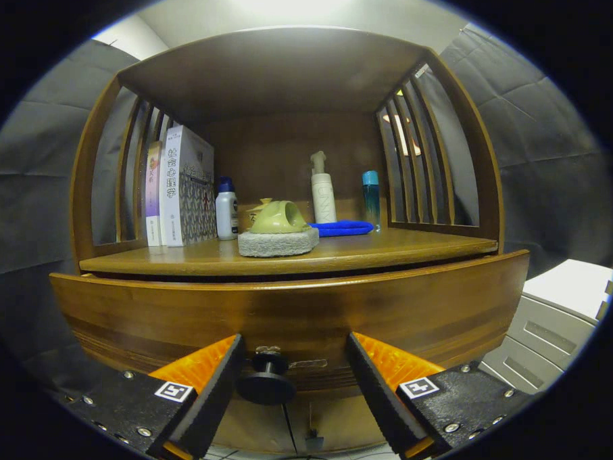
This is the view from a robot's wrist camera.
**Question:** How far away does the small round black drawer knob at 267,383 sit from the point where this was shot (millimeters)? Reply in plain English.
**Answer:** 100 millimetres.

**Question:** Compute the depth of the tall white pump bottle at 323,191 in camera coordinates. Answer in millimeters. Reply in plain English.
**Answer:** Around 453 millimetres.

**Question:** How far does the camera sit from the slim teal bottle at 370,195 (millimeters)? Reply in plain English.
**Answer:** Estimated at 452 millimetres.

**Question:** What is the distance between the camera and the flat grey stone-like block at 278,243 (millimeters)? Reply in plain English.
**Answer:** It's 197 millimetres away.

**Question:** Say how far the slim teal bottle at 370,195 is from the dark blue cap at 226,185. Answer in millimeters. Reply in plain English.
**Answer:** Estimated: 295 millimetres.

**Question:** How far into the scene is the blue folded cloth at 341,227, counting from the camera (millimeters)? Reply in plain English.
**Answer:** I'd say 374 millimetres.

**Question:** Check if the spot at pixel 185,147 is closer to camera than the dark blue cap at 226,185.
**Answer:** yes

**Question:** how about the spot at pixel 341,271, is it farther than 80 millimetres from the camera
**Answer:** yes

